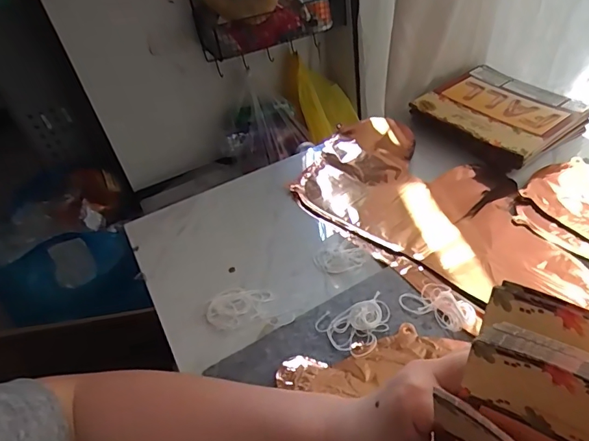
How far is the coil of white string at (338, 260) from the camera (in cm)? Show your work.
Edge pixels: (317, 266), (363, 251)
Actual size ~ 5.3 cm
Size in pixels = sqrt((363 - 317)**2 + (266 - 251)**2) = 48 px
Focal length ~ 450 px
Distance = focal length * actual size / size in pixels = 450 * 5.3 / 48 = 49.7 cm
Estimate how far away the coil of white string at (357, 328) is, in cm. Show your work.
Edge pixels: (316, 330), (386, 303)
Actual size ~ 6.9 cm
Size in pixels = sqrt((386 - 316)**2 + (330 - 303)**2) = 75 px
Distance = focal length * actual size / size in pixels = 450 * 6.9 / 75 = 41.4 cm
